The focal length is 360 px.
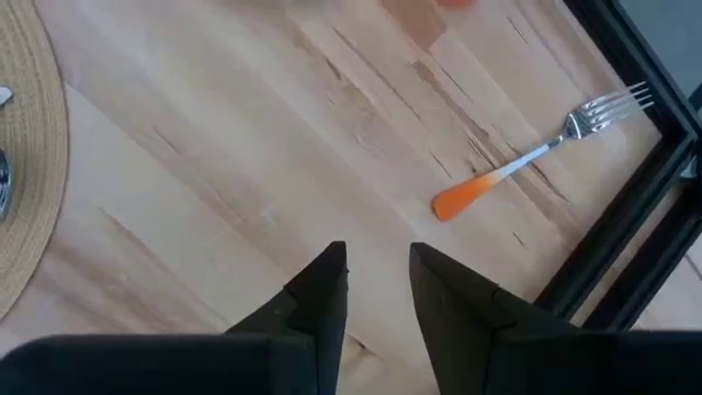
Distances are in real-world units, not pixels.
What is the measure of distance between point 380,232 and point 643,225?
0.254 metres

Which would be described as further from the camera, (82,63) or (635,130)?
(635,130)

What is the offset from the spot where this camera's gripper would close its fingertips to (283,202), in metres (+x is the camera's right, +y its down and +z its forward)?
(-0.056, -0.016, 0.139)

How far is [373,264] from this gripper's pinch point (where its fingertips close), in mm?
159

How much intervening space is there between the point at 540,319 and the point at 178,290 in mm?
230

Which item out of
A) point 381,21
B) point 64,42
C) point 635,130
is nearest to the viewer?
point 64,42

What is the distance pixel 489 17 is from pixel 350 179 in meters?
0.173

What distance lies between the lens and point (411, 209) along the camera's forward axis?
271 mm

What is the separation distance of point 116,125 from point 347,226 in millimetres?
164

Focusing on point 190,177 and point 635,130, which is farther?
point 635,130

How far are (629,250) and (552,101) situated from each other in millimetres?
157

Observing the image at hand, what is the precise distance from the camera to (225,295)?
0.791ft

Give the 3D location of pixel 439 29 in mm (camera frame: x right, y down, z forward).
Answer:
(69, -130, 271)

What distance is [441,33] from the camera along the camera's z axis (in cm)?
27.1

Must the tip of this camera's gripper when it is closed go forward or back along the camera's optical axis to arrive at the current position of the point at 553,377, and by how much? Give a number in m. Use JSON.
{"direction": "back", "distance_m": 0.064}

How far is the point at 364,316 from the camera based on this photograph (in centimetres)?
26.5

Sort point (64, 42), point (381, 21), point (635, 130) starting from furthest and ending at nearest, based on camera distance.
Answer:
point (635, 130), point (381, 21), point (64, 42)

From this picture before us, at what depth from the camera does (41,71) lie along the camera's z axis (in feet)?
0.694

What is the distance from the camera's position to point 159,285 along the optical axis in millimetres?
231

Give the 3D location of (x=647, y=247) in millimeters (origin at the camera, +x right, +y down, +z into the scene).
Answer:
(274, 45, 322)

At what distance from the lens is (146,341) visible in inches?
1.32

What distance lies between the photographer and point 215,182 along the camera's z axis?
0.237 m

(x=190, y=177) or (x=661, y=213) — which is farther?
(x=661, y=213)

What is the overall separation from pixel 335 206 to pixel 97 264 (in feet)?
0.517

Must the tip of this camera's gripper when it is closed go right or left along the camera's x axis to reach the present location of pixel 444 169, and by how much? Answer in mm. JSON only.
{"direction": "right", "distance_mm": 64}

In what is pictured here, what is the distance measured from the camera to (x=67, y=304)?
0.219m

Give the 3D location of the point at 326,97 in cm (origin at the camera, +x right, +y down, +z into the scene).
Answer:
(-1.6, -7.2, 25.3)
